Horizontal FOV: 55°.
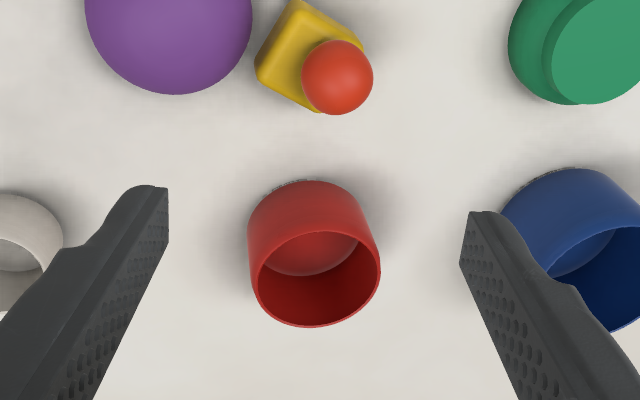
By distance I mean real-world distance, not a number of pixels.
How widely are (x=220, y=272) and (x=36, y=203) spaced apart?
0.489 feet

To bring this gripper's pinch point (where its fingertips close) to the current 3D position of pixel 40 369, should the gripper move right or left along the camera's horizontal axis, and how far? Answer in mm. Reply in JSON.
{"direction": "left", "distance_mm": 42}

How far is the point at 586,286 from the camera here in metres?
0.54

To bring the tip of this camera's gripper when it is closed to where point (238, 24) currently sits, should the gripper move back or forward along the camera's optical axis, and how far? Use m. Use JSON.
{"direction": "forward", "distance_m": 0.200}

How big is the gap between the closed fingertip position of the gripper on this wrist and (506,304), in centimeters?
5.7

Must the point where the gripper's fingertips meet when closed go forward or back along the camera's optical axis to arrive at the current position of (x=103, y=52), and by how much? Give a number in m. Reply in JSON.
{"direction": "forward", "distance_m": 0.200}

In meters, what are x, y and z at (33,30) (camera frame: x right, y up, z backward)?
(-0.177, 0.105, -0.379)

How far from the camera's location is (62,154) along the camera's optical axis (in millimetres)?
427

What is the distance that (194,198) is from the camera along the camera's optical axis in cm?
46.3

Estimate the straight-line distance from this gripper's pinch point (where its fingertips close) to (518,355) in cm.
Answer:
6.5

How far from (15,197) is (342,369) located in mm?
330

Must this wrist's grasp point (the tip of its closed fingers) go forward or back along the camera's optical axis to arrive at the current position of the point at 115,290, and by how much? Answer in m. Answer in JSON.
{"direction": "back", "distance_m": 0.048}

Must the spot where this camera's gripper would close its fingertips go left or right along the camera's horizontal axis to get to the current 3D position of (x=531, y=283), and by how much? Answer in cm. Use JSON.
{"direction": "right", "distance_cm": 4.5}

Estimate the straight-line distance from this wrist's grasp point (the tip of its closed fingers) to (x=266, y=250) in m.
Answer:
0.26

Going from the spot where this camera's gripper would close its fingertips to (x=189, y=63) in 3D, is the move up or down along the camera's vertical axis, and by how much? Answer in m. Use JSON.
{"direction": "up", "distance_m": 0.088}

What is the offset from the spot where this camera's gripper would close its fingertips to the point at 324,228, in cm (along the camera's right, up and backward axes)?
(0.4, -1.2, -24.8)

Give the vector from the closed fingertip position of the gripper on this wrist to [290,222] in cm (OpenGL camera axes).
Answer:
(-2.0, -0.8, -25.7)

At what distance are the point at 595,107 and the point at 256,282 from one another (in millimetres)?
292

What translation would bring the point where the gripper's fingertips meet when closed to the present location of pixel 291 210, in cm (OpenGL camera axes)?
(-2.0, 0.0, -26.7)

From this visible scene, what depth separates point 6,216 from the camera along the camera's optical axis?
16.23 inches
